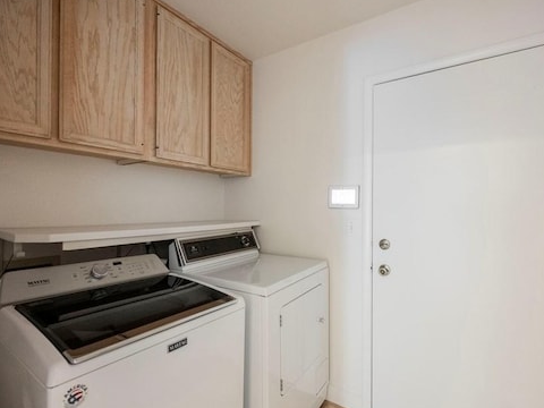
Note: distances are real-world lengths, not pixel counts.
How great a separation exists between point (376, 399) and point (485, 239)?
1149mm

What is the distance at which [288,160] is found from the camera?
6.73 feet

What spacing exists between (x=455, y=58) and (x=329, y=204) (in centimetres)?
105

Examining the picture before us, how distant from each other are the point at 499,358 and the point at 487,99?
1.29 m

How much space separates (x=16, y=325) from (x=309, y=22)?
6.78 ft

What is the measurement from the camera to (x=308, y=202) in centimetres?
196

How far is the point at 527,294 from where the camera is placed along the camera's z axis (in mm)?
1291

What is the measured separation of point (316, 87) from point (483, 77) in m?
0.94

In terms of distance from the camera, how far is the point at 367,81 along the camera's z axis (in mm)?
1725

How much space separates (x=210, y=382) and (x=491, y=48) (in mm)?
2011

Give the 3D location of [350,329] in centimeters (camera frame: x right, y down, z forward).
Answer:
(51, 82, 177)

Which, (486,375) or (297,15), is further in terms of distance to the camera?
(297,15)

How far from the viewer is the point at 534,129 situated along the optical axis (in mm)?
1277

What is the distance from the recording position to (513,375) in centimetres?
132

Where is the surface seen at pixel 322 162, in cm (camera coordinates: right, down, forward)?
(35, -29, 190)

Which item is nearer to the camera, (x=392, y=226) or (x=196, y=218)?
(x=392, y=226)

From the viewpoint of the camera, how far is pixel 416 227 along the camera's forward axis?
156cm

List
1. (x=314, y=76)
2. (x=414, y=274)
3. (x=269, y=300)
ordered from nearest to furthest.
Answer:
(x=269, y=300)
(x=414, y=274)
(x=314, y=76)

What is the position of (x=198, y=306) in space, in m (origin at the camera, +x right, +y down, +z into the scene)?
(-0.29, 0.41, 1.09)

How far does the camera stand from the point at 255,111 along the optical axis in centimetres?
223

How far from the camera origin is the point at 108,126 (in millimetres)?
1330

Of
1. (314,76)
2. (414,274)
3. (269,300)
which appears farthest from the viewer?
(314,76)

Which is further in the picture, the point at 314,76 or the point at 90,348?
the point at 314,76
